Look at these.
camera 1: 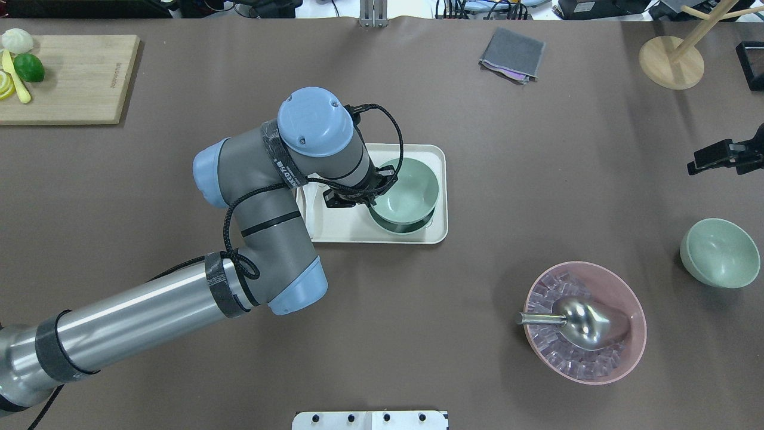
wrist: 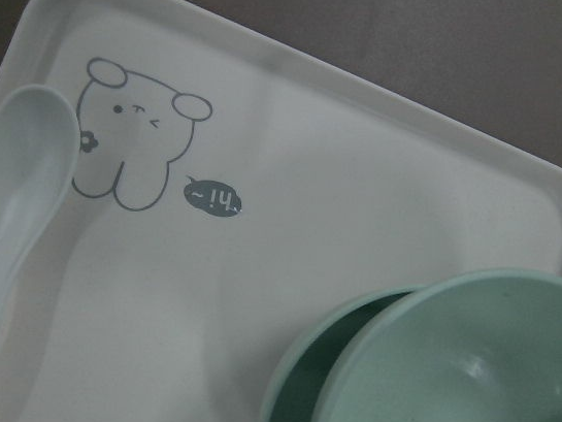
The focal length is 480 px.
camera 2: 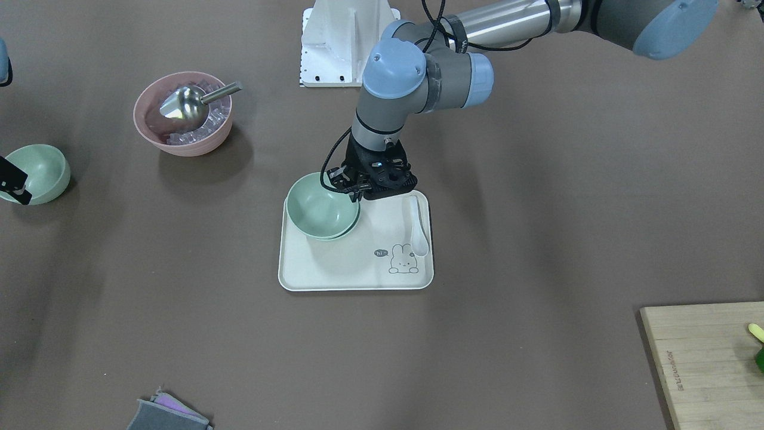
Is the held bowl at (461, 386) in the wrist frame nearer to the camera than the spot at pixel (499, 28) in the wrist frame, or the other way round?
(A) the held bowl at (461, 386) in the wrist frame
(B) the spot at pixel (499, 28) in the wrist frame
(A)

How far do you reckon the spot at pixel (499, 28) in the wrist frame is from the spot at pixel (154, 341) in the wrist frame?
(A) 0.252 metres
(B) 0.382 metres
(A)

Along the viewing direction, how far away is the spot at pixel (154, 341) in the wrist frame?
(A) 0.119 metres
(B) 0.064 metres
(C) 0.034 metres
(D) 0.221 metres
(D)

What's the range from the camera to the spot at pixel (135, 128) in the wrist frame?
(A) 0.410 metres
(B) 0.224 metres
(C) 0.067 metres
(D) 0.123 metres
(B)

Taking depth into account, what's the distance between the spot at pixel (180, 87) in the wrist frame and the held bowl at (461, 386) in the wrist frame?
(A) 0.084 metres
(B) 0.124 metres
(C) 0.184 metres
(C)

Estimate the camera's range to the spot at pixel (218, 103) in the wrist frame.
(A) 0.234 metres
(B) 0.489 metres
(A)

